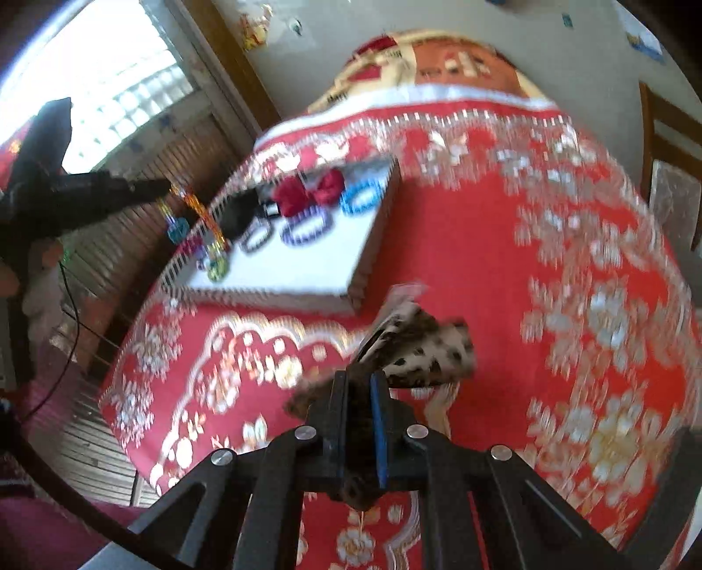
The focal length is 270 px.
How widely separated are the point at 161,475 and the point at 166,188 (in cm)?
30.1

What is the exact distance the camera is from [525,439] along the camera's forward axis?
13.9cm

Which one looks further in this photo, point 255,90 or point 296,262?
point 255,90

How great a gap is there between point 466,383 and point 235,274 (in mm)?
306

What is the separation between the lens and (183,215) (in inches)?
24.08

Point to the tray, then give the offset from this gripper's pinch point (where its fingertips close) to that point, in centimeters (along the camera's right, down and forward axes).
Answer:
(307, 272), offset (-5.1, -7.9, 16.2)

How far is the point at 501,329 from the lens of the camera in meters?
0.187

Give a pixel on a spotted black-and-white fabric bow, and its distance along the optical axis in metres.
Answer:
[421,347], 0.135 metres

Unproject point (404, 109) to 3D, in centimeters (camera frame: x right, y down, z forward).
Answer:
(9.5, -37.7, 39.6)

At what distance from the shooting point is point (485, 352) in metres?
0.182

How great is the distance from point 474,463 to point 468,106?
52.6 cm

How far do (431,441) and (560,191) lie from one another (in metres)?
0.340

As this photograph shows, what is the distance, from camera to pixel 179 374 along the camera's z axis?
28.2cm

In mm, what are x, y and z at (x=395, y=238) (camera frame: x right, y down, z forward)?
(44, -77, 277)

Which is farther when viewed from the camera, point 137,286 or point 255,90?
point 255,90

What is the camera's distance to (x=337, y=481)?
0.065 m

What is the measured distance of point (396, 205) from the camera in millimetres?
309

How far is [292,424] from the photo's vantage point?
7.98 inches

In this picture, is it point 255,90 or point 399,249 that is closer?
point 399,249
